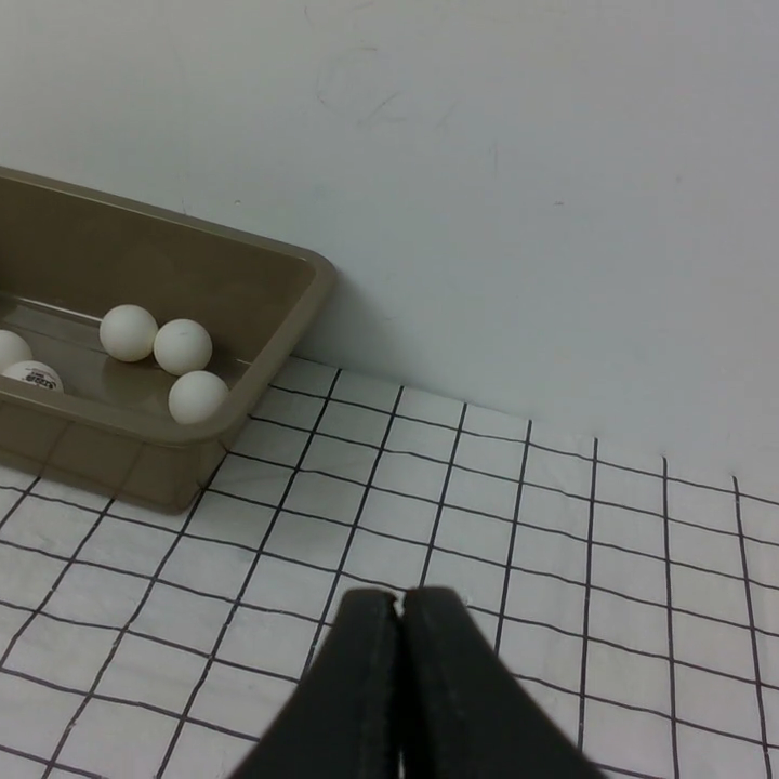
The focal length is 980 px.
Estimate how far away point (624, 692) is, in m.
0.53
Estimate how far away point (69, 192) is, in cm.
70.2
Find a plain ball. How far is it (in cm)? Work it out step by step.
Position in the image: (127, 322)
Opposite edges: (120, 359), (136, 305)
Span in pixels = sqrt((136 - 120)**2 + (359 - 305)**2) = 56 px
True span ~ 4.0 cm
Depth = focal length * true span / span in pixels = 980 * 4.0 / 56 = 70.0 cm
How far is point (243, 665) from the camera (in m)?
0.51
